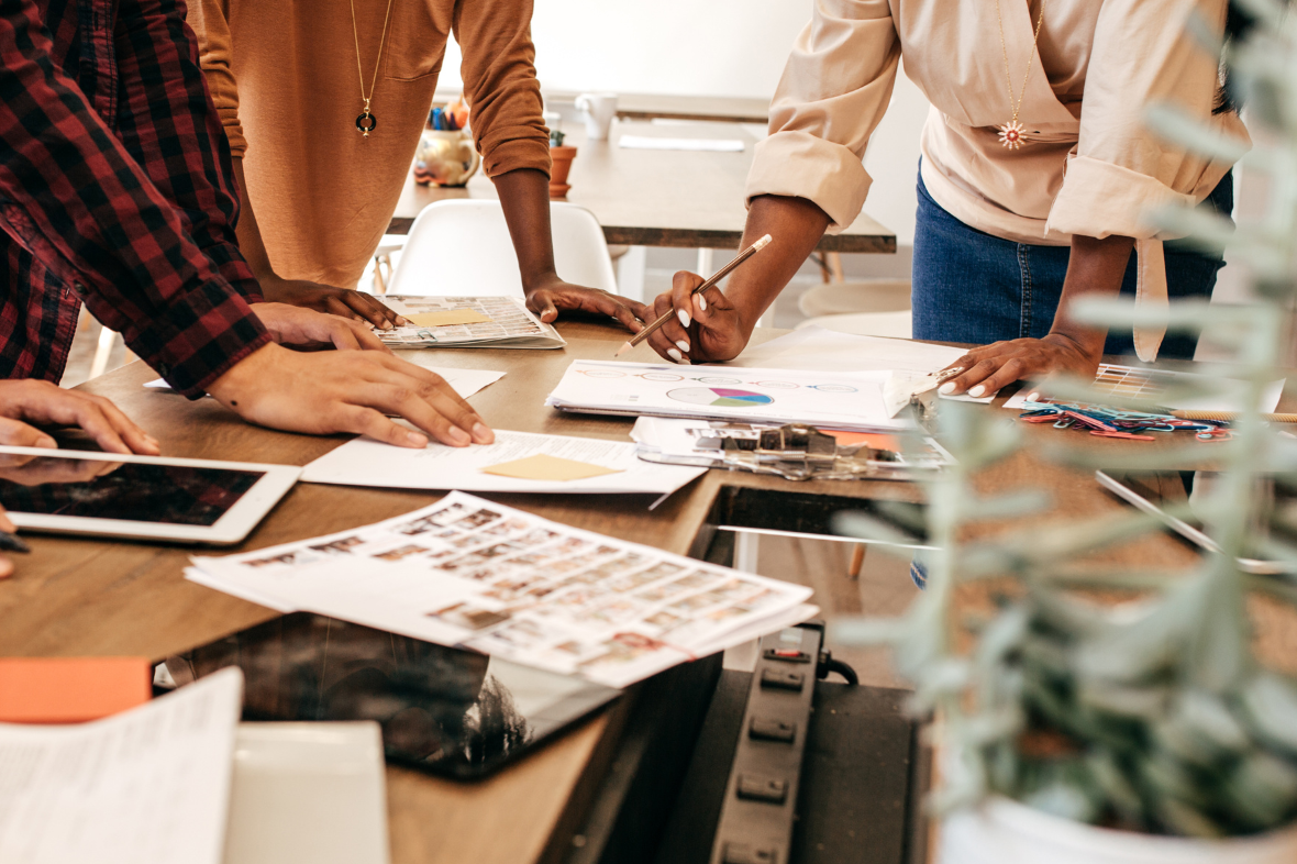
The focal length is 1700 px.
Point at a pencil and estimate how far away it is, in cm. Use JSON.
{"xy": [1233, 416], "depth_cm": 121.3}
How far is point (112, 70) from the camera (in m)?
1.524
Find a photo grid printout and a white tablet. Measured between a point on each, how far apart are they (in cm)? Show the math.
Photo grid printout: pixel (516, 591), depth ~ 92.2 cm
White tablet: pixel (128, 490), depth ~ 106.5 cm
Gap across the image ~ 24.8 cm
Depth gap = 106.5 - 92.2 = 14.3 cm
Distance = sqrt(gap across the image**2 + depth gap**2) = sqrt(24.8**2 + 14.3**2) = 28.6 cm
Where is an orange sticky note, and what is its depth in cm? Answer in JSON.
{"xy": [61, 688], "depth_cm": 77.4}
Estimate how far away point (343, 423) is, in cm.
124.6
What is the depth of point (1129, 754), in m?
0.520
